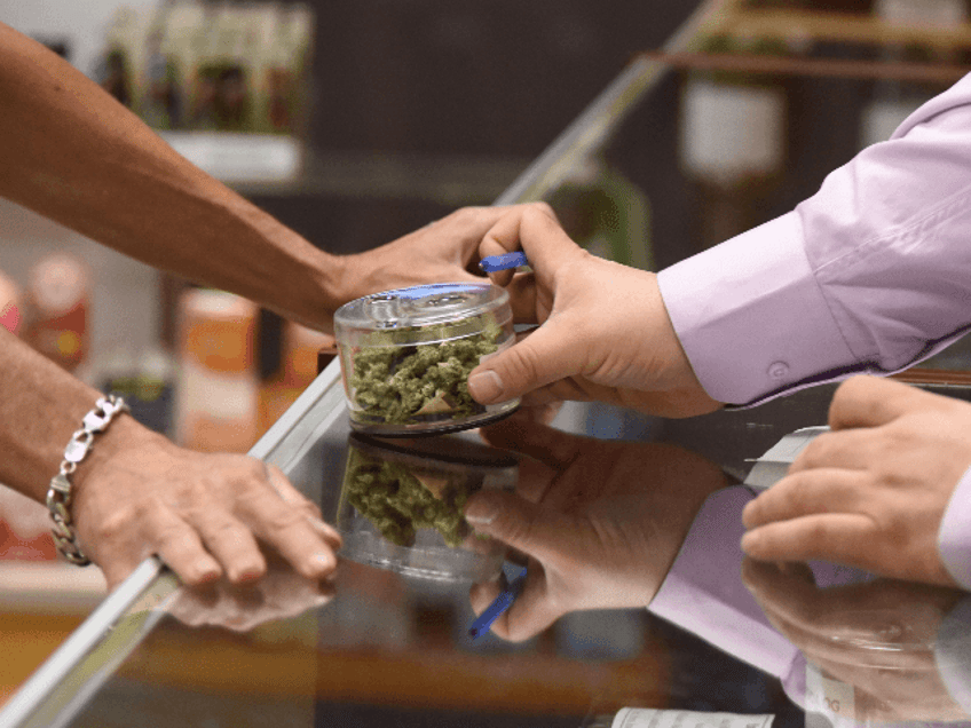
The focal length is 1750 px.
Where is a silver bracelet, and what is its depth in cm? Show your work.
Location: (68, 468)
Edges: (58, 548), (102, 397)
Apparent size = sqrt((102 - 58)**2 + (548 - 397)**2) = 157 px
Actual size ~ 7.1 cm
Distance = focal length * actual size / apparent size = 1750 * 7.1 / 157 = 79.1 cm
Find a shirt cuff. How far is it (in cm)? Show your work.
Location: (754, 315)
Edges: (705, 251), (806, 384)
Apparent size = sqrt((806 - 705)**2 + (384 - 251)**2) = 167 px
Actual size ~ 8.7 cm
Distance = focal length * actual size / apparent size = 1750 * 8.7 / 167 = 91.2 cm
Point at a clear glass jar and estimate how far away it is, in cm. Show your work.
Location: (421, 356)
Edges: (348, 395), (511, 310)
Apparent size = sqrt((511 - 348)**2 + (395 - 310)**2) = 184 px
Actual size ~ 9.0 cm
Distance = focal length * actual size / apparent size = 1750 * 9.0 / 184 = 85.6 cm
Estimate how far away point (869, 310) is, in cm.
90.7
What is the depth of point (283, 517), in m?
0.729
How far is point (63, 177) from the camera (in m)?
1.098
